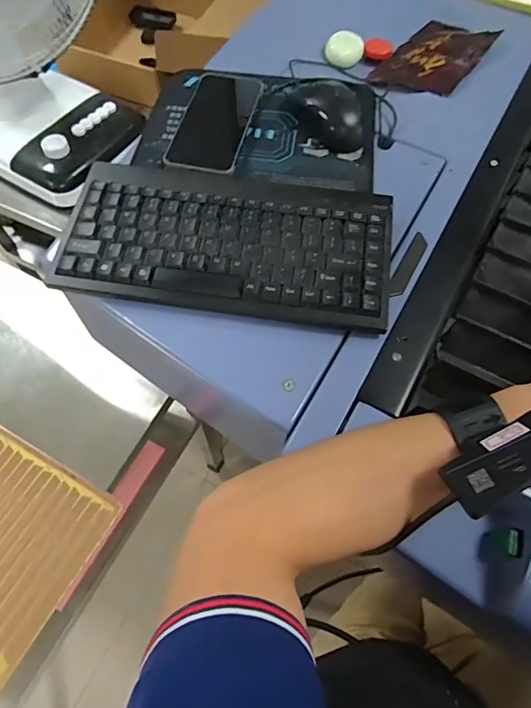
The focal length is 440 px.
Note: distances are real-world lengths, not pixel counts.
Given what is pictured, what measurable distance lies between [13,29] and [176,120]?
0.478 m

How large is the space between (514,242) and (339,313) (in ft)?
0.718

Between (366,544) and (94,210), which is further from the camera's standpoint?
(94,210)

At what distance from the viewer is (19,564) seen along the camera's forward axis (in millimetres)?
549

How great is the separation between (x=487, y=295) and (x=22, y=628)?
63.8cm

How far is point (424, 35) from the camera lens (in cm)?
61.4

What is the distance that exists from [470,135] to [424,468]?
1.368 ft

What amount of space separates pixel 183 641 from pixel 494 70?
0.678 metres

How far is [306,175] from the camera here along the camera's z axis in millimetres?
473

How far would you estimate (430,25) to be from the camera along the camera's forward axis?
62.2 centimetres

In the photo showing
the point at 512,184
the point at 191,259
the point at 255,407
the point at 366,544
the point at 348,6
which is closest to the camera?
the point at 366,544

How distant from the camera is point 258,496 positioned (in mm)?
266

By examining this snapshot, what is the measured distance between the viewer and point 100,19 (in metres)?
1.144

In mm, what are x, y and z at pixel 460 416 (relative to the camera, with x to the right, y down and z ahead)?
(131, 41, 294)

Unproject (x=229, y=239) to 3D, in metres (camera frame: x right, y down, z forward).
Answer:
(-0.033, -0.103, 0.399)

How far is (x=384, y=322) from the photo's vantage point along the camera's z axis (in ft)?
1.218

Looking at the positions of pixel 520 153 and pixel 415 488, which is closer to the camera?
pixel 415 488

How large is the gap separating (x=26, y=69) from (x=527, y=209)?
816 millimetres

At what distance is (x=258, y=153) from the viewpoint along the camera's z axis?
48.5 cm

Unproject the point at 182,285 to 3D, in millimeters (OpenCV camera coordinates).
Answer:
(-72, -60, 381)

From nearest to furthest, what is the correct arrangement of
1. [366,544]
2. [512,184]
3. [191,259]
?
[366,544]
[191,259]
[512,184]

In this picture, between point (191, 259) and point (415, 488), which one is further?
point (191, 259)

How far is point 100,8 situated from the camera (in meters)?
1.147
